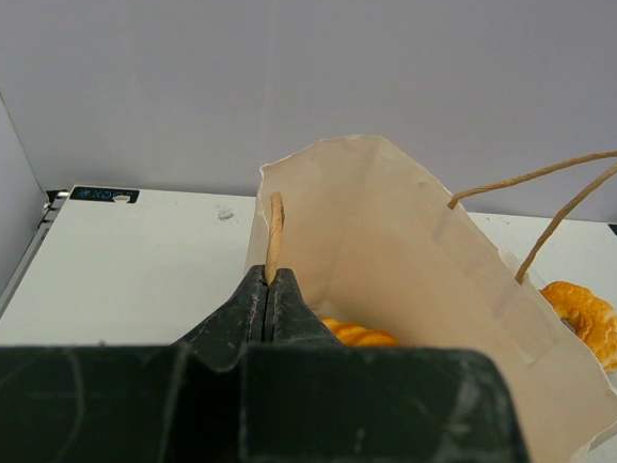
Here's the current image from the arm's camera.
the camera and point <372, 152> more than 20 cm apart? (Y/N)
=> Y.
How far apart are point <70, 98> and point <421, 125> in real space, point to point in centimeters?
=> Approx. 52.8 cm.
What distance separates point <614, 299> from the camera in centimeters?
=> Approx. 67.7 cm.
